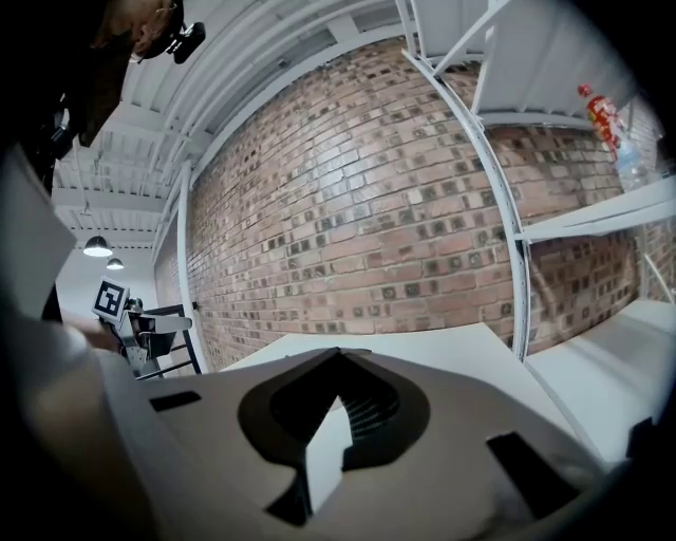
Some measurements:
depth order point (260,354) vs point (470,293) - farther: point (260,354)
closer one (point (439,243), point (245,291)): point (439,243)
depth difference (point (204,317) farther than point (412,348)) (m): 0.870
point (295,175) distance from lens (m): 0.693
